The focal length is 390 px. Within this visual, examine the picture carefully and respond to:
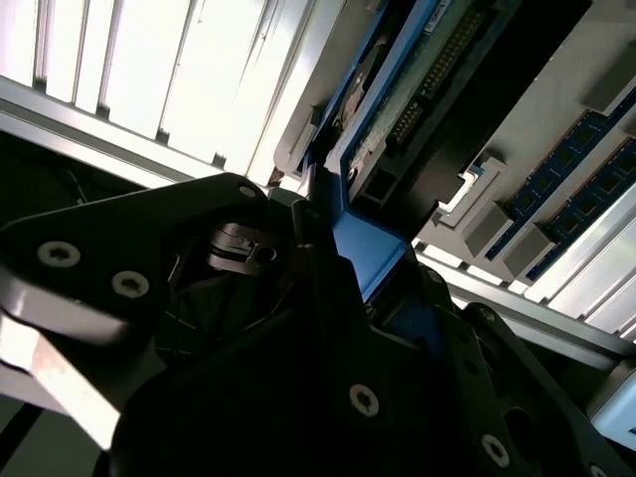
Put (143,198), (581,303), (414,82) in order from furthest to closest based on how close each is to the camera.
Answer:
(581,303)
(414,82)
(143,198)

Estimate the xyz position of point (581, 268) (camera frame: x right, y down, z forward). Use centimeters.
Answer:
(20.6, 2.5, 30.2)

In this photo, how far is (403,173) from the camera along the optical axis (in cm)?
11.4

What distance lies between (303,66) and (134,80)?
0.11m

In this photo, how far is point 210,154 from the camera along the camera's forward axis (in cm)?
26.6

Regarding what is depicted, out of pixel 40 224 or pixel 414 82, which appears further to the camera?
pixel 414 82

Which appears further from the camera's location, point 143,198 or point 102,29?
point 102,29

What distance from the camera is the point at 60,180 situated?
1182 mm

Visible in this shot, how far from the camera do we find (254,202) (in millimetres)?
110

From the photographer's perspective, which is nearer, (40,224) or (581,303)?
(40,224)

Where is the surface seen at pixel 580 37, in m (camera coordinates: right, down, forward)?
(0.148, -0.112, 0.217)

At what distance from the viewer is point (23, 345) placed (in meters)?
0.07

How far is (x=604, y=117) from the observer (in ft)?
0.72

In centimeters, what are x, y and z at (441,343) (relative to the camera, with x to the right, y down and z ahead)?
(2.9, 2.5, 9.2)

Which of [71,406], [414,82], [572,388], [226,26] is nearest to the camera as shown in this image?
[71,406]

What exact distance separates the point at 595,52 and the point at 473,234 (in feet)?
0.41

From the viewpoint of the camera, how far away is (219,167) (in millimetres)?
270

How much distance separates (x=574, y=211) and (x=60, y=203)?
1.37 m

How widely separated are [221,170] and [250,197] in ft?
0.56

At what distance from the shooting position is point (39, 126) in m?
0.26

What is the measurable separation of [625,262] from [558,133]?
0.13 metres

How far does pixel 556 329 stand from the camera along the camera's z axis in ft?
1.10

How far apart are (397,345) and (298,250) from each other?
3.3 centimetres
